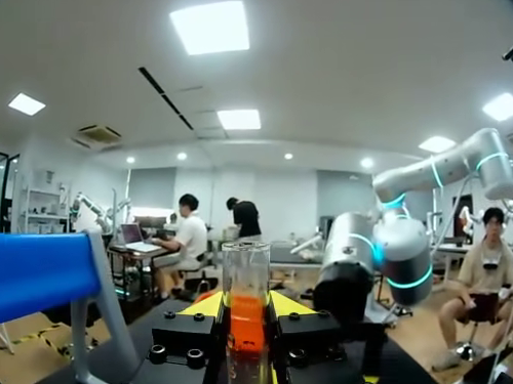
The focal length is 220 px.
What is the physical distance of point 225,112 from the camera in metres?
2.992

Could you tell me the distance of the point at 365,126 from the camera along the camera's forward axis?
313.2 cm

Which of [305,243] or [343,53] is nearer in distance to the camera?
[343,53]

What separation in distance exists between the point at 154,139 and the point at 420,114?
15.200 feet

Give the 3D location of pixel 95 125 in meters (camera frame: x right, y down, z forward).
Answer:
(-2.761, -1.246, 2.898)

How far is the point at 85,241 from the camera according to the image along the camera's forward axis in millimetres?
180

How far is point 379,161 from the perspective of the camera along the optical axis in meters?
4.351

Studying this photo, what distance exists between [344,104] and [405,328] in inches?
111.28

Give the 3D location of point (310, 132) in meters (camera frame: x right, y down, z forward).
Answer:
(0.942, -1.049, 3.646)

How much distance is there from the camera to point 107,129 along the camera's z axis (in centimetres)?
315.1

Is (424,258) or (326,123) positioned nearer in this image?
(424,258)

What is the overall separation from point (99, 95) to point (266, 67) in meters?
2.171

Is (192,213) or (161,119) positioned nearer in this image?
(192,213)

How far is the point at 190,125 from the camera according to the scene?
3434 millimetres

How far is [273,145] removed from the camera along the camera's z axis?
161.34 inches

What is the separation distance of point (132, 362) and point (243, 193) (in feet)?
16.601

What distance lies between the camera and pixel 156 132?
141.25 inches
